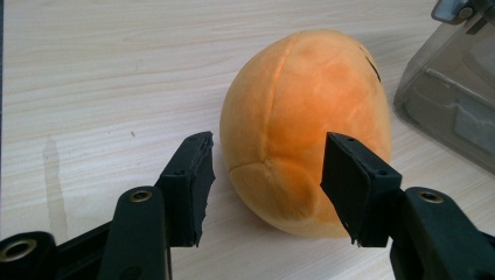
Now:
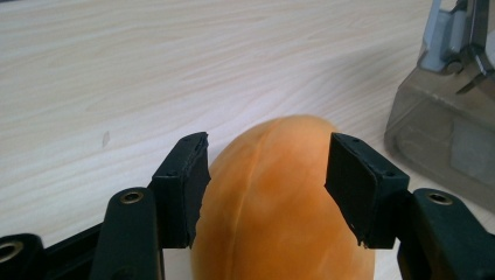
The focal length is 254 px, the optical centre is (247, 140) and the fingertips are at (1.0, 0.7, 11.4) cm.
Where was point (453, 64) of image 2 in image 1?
[465, 9]
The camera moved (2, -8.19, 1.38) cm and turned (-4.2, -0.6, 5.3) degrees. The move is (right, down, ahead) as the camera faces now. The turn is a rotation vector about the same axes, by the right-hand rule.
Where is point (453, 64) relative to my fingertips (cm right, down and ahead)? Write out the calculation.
In image 1: (465, 9)
Lens distortion: small
Without the rotation = (465, 9) rotated by (4.2, 0.6, -5.3) degrees = (465, -38)
Disparity in y = -38 - 64 = -102 px
Pixels from centre = -38 - 140 = -178 px
Depth = (focal length * move down - pixels from centre * move ahead) / disparity = (254 * (-8.19) - (-178) * 1.38) / (-102) = (-2080.26 - (-245.64)) / (-102) = -1834.62 / (-102) = 18.0 cm
Right of the camera ~ 14.8 cm
Down from the camera ~ -5.4 cm
From the fingertips = (right, down, depth) - fingertips = (14.8, -5.4, 18.0) - (1.0, 0.7, 11.4) = (13.8, -6.1, 6.6) cm
Would closing now pinch that exact spot? no
